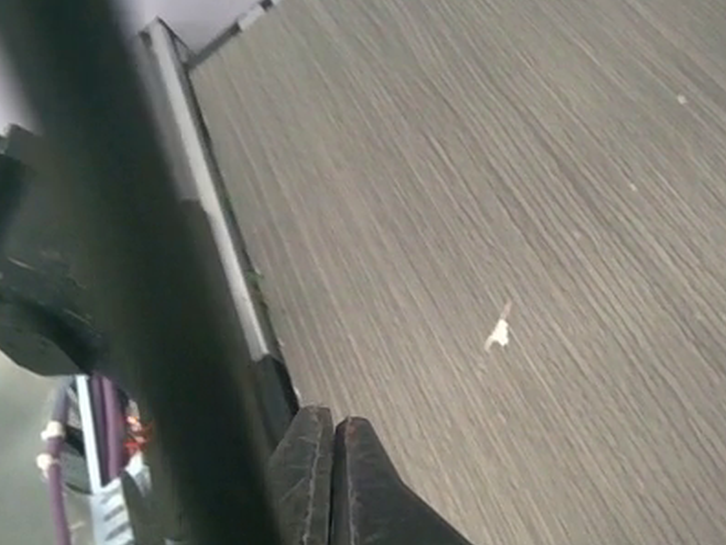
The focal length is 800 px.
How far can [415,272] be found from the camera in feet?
1.248

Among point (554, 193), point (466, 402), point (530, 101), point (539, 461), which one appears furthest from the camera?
point (530, 101)

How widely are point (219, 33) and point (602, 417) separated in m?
0.476

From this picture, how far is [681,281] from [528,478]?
0.097 m

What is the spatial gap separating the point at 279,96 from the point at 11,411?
26.0 centimetres

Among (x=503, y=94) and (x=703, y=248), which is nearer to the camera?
(x=703, y=248)

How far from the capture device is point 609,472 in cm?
28.8

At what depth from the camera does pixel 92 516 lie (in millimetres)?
409

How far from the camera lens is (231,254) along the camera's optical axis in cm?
45.0

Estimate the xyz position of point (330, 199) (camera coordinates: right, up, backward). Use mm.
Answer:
(-17, 39, -434)

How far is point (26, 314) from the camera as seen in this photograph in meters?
0.313

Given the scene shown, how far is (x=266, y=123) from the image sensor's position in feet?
1.626

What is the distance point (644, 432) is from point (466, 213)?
5.40 inches

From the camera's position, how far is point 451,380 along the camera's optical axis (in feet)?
1.120

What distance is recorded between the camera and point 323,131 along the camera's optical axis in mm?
465

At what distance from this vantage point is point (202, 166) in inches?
19.78

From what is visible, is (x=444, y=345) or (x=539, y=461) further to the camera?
(x=444, y=345)

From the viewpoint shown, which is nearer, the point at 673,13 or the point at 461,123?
the point at 673,13

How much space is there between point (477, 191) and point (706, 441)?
160 millimetres

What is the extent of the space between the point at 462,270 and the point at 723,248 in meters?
0.110

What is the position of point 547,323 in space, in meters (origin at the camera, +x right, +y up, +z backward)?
(0.077, -0.022, -0.331)

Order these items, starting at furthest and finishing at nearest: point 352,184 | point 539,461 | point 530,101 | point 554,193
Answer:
point 352,184, point 530,101, point 554,193, point 539,461

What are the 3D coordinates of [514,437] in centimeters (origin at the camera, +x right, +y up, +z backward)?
(6.0, -6.6, -31.4)
